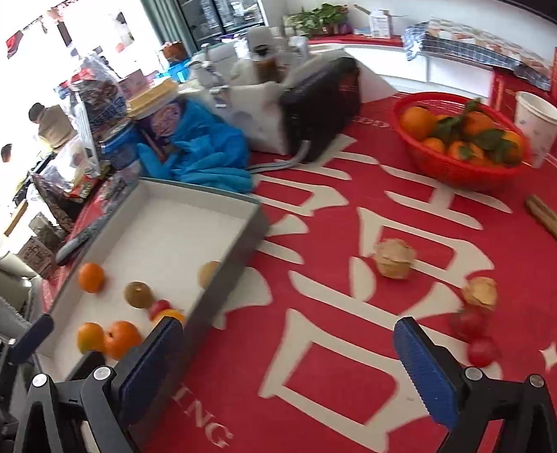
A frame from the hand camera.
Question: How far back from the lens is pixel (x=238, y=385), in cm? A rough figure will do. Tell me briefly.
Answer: Around 16 cm.

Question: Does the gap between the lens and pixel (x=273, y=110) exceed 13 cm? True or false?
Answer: true

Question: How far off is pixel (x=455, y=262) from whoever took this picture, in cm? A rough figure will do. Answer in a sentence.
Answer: That's 17 cm.

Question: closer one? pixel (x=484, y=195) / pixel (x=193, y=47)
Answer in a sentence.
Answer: I'd say pixel (x=484, y=195).

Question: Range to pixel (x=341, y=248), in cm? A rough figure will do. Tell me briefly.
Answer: Depth: 21 cm.

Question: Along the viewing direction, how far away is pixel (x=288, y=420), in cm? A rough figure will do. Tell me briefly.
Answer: Roughly 13 cm.

